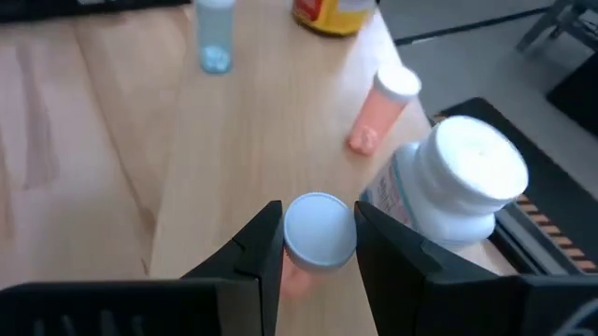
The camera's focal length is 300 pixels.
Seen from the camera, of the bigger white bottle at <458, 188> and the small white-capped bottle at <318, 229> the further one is the bigger white bottle.
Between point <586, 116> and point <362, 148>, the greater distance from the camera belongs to point <586, 116>.
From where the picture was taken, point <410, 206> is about 0.146 metres away.
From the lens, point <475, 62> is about 2.226 metres away.
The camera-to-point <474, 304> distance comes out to 0.046 metres.
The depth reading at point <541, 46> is 2.504 metres.
